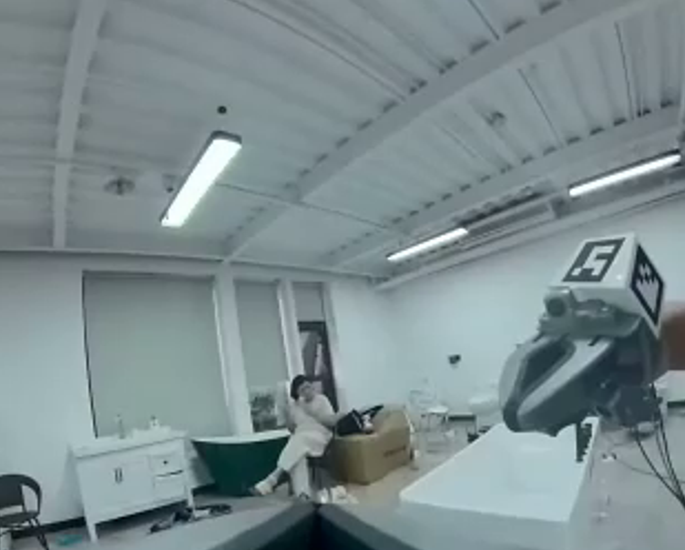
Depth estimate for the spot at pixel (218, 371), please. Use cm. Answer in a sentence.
The spot at pixel (218, 371) has a depth from the camera of 367.9 centimetres.
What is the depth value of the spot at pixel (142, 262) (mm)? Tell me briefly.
The depth of the spot at pixel (142, 262) is 3452 millimetres.
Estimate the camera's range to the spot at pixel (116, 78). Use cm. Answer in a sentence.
The distance from the camera to the spot at pixel (116, 78) is 154.8 centimetres.
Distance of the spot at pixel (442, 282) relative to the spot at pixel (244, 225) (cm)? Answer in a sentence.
Taking depth into account, the spot at pixel (244, 225) and the spot at pixel (442, 282) are 314.0 centimetres apart.
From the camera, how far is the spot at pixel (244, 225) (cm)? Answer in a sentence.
Measured from the camera, the spot at pixel (244, 225) is 367.5 centimetres away.
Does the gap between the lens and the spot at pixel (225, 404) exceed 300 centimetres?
yes
